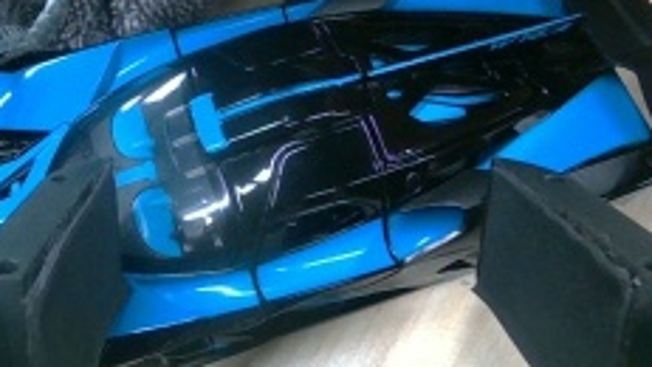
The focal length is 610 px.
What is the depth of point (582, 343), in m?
0.071
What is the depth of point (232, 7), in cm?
16.5
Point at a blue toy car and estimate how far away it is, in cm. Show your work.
Pixel: (303, 125)
Edge pixels: (246, 12), (346, 310)
Apparent size = √((346 − 246)² + (310 − 12)²) = 314 px
Actual size ≈ 6.3 cm
Depth = focal length × actual size ÷ apparent size = 610 × 6.3 ÷ 314 = 12.2 cm
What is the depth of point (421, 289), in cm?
12.7
